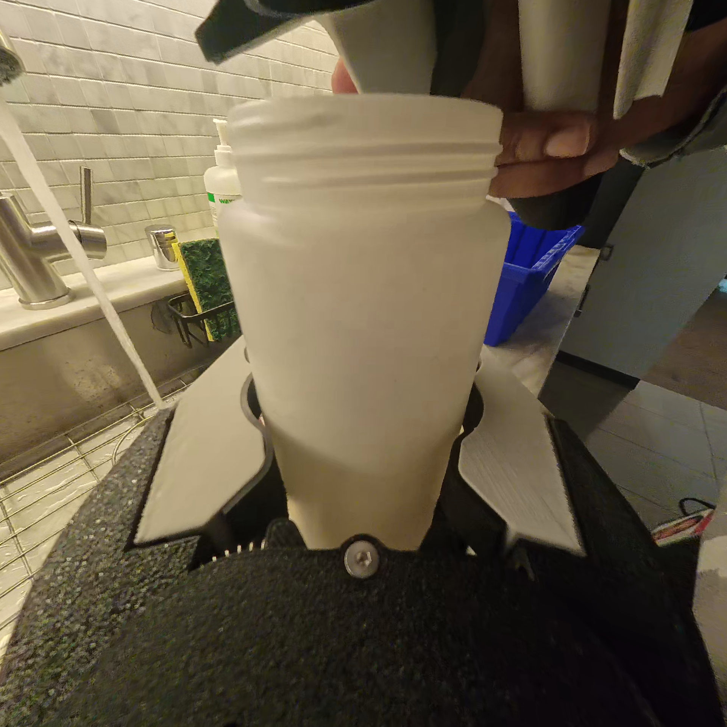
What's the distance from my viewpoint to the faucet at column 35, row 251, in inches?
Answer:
about 13.8 in
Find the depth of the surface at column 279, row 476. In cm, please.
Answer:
about 7.9 cm
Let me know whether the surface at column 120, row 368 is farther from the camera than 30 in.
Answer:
no
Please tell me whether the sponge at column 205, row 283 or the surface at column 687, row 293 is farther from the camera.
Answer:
the surface at column 687, row 293
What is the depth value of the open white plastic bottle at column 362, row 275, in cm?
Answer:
about 5.3 cm
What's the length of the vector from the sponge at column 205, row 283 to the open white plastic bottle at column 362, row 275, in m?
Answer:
about 0.495 m
